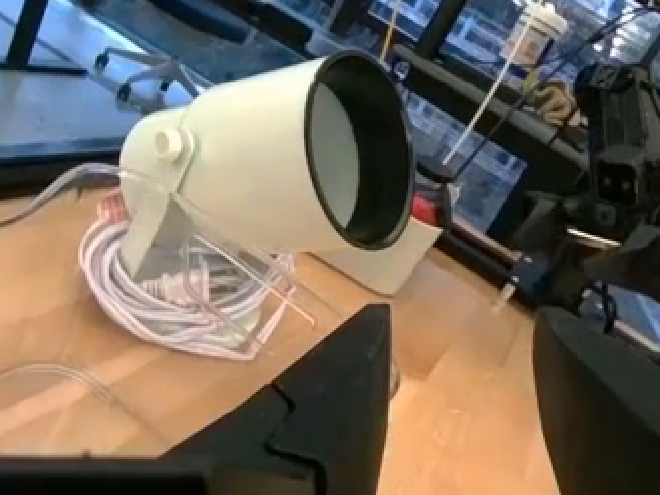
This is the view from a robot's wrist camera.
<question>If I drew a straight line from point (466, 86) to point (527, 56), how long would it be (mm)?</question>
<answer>382 millimetres</answer>
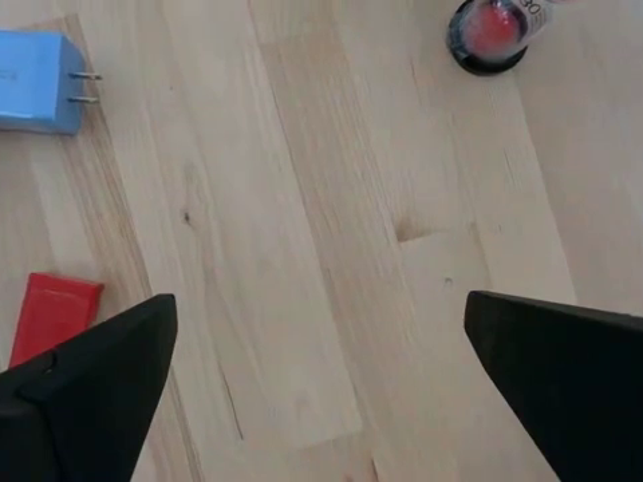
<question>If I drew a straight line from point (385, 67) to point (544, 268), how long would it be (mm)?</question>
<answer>150 millimetres</answer>
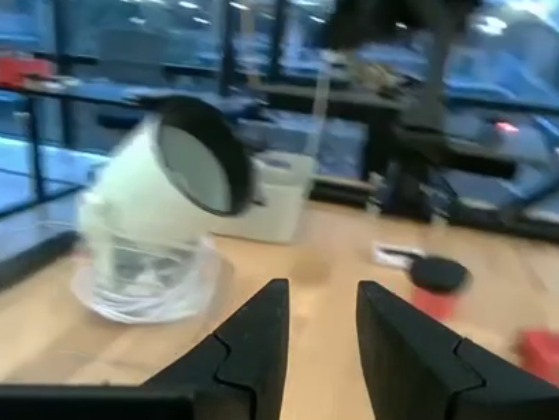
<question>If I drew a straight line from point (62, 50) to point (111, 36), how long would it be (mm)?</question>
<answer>464 millimetres</answer>
